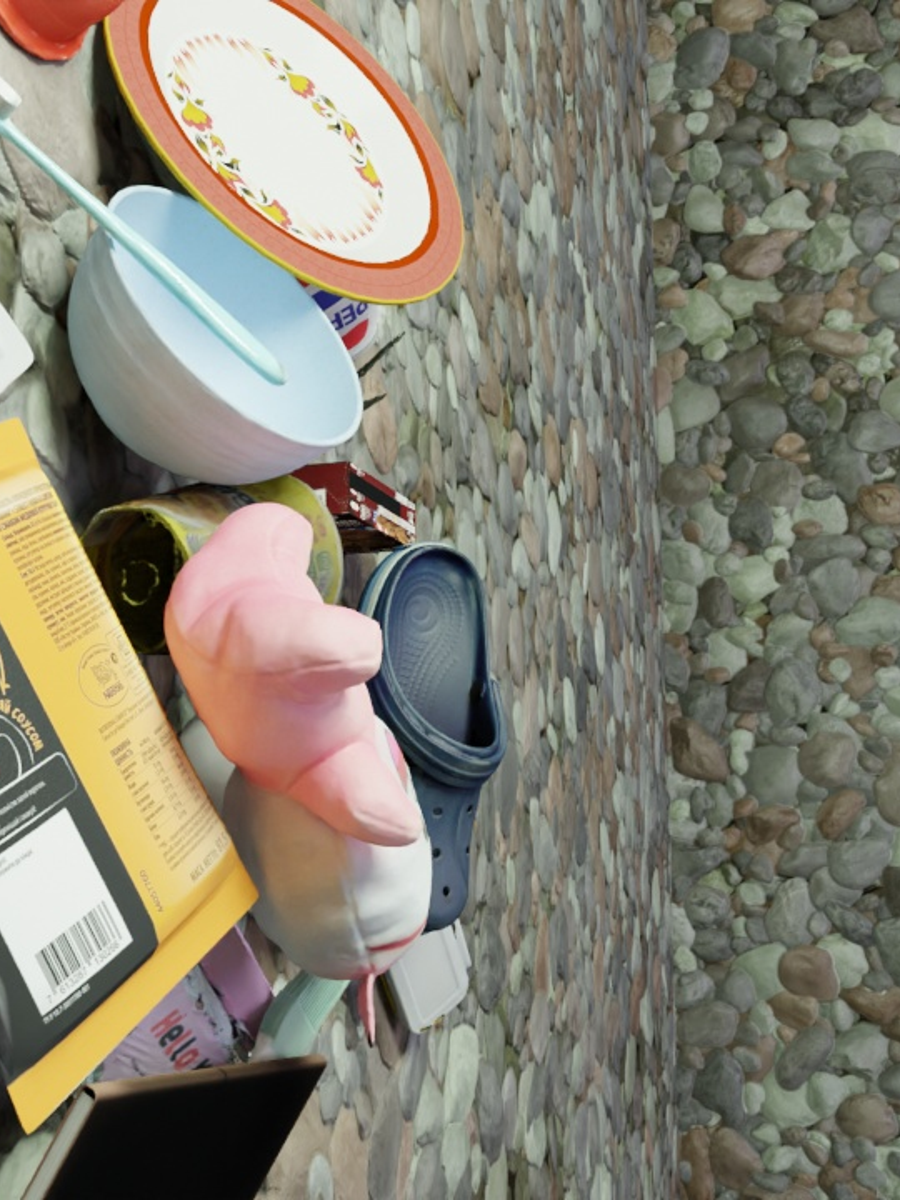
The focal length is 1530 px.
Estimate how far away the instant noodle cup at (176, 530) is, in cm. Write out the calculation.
Edges: (104, 591), (332, 520)
Real size ≈ 11.3 cm
Size in the image = √((332 − 104)² + (591 − 520)²) = 239 px
Distance = focal length × real size / size in the image = 1530 × 11.3 / 239 = 72.3 cm
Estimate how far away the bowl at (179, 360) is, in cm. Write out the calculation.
Edges: (187, 197), (189, 480)
Real size ≈ 13.1 cm
Size in the image = √((189 − 187)² + (480 − 197)²) = 283 px
Distance = focal length × real size / size in the image = 1530 × 13.1 / 283 = 70.8 cm
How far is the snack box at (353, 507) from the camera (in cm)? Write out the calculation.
Edges: (330, 462), (392, 550)
Real size ≈ 6.9 cm
Size in the image = √((392 − 330)² + (550 − 462)²) = 108 px
Distance = focal length × real size / size in the image = 1530 × 6.9 / 108 = 97.8 cm
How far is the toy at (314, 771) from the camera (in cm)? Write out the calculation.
Edges: (242, 507), (372, 1039)
Real size ≈ 23.3 cm
Size in the image = √((372 − 242)² + (1039 − 507)²) = 548 px
Distance = focal length × real size / size in the image = 1530 × 23.3 / 548 = 65.1 cm
